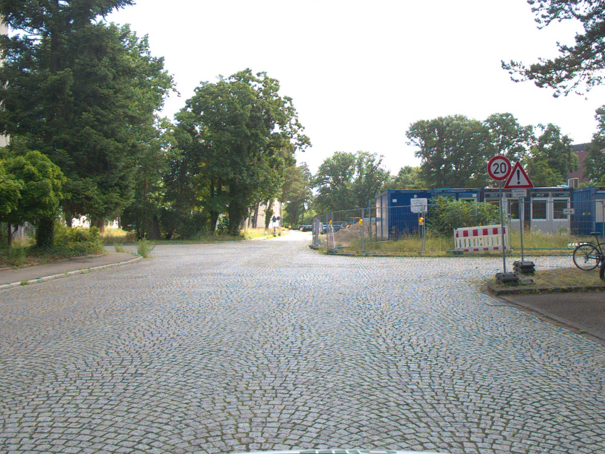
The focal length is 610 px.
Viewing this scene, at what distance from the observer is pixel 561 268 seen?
57.5 feet

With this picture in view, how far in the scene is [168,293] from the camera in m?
13.5

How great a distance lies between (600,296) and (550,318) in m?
2.75

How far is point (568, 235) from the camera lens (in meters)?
29.2

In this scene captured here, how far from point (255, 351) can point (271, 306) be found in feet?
13.2

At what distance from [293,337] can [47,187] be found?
17.2 meters

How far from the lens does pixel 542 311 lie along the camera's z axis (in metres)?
10.9

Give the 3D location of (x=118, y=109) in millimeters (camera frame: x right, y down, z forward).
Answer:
(-8022, -4852, 26734)

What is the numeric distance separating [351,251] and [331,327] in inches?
806

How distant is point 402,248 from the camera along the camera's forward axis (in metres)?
28.3

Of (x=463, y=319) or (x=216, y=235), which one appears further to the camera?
(x=216, y=235)

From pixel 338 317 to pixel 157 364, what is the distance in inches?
154

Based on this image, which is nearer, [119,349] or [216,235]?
[119,349]

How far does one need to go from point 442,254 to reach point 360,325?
16.2 m

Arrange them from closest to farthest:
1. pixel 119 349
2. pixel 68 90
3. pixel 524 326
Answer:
pixel 119 349 → pixel 524 326 → pixel 68 90

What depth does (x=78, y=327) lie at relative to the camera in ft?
29.2

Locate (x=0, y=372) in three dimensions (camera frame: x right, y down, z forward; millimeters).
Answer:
(-3102, 1426, 6344)

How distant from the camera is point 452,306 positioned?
11.5 metres

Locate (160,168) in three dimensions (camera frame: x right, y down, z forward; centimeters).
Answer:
(-1320, -516, 5710)

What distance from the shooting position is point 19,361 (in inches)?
265

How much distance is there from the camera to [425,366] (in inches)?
260

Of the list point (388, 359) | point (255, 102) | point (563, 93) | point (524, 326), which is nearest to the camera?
point (388, 359)

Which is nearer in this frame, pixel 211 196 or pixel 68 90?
pixel 68 90
